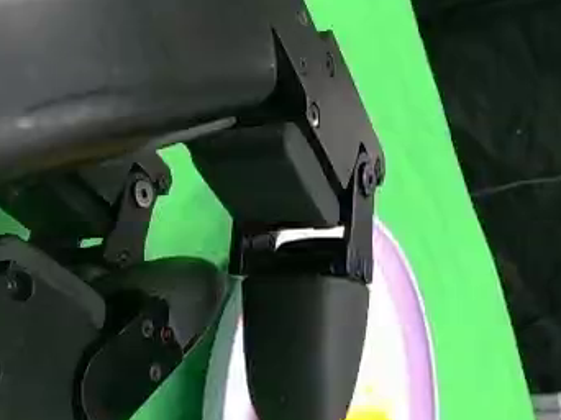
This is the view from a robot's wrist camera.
| estimated depth of point (524,95) (cm) | 83 |
| point (440,332) observed depth (cm) | 44 |
| depth excess of point (507,91) over point (345,53) (cm) | 45 |
| camera-to-point (228,345) distance (cm) | 21 |
| point (228,345) / point (524,95) distance (cm) | 72 |
| deeper of point (401,173) and point (68,22) | point (401,173) |
